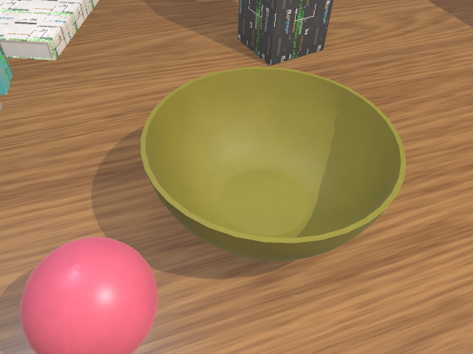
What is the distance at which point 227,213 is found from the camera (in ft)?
0.946

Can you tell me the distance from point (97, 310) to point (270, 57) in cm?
33.1

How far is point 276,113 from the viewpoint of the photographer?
1.064 feet

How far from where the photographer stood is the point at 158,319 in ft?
0.775

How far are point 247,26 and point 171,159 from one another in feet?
0.775

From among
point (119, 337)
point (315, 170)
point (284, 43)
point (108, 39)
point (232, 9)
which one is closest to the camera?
point (119, 337)

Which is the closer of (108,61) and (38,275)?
(38,275)

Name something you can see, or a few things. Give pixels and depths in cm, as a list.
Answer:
- bowl [272, 161]: 32.5 cm

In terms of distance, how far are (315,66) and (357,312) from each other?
28.7 cm

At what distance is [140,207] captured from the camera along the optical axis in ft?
0.967

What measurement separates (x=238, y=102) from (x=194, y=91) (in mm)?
40

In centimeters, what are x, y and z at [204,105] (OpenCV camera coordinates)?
(-2.5, -5.5, 30.7)

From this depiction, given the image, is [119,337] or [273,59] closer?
[119,337]

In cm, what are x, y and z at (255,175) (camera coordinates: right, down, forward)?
(1.5, -0.1, 31.6)

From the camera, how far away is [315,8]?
0.420 metres

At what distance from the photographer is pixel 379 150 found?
0.892 feet

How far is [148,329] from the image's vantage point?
0.201 m

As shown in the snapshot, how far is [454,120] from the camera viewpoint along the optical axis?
381 millimetres
